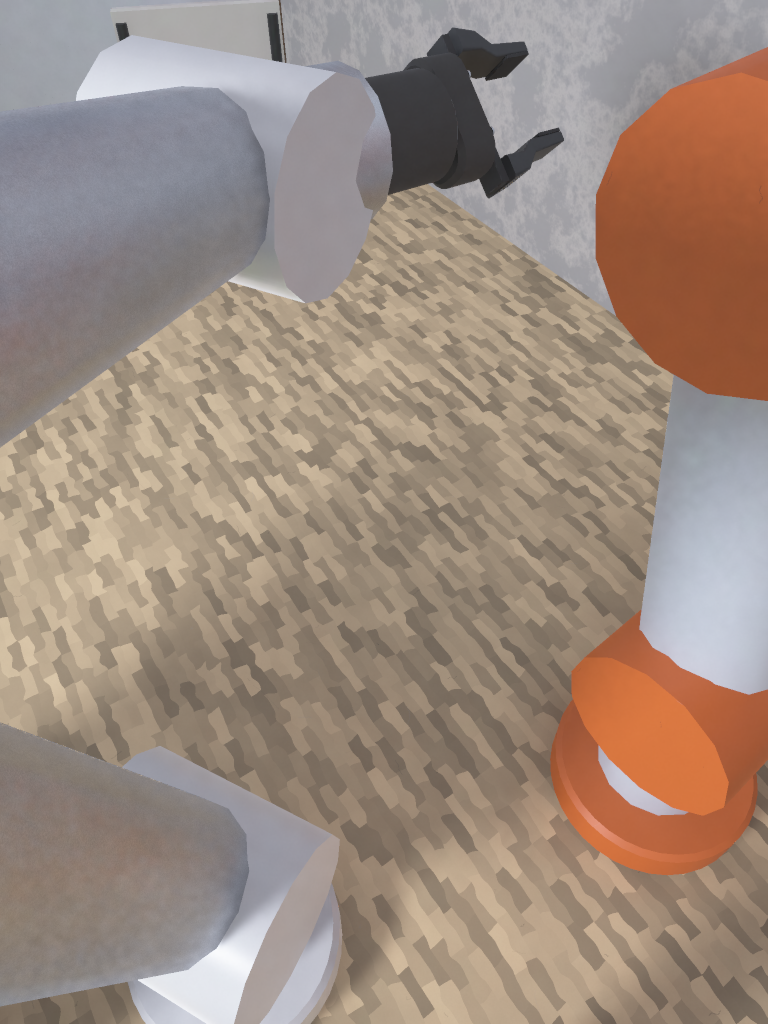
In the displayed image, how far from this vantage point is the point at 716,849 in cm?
52.5

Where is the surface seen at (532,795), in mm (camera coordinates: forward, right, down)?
(584, 111, 211)

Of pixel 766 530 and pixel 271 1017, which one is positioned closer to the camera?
pixel 766 530

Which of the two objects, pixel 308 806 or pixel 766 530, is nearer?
pixel 766 530

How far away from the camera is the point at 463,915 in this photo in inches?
20.93

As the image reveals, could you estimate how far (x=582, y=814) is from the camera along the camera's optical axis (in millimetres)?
544

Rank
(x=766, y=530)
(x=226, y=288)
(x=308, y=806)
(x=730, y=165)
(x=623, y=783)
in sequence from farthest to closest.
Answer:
(x=226, y=288) → (x=308, y=806) → (x=623, y=783) → (x=766, y=530) → (x=730, y=165)

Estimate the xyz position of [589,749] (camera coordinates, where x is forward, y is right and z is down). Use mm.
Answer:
(570, 149, 173)

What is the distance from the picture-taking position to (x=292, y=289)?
370 mm

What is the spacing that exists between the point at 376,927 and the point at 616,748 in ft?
0.671

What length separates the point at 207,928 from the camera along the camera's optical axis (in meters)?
0.334

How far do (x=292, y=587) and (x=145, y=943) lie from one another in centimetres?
43.9

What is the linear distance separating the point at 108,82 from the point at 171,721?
45.5 cm

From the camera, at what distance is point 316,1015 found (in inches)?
19.31

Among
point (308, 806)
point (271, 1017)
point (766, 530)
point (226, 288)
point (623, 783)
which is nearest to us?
point (766, 530)

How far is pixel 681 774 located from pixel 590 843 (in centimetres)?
14.6

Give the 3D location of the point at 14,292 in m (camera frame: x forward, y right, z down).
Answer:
(0.180, -0.085, -0.050)

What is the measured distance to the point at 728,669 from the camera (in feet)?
1.333

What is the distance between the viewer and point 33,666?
0.662m

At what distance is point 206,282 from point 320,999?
1.401 feet

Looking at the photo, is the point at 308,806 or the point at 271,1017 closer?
the point at 271,1017

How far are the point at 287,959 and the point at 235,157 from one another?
38.8 cm

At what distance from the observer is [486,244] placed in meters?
1.086
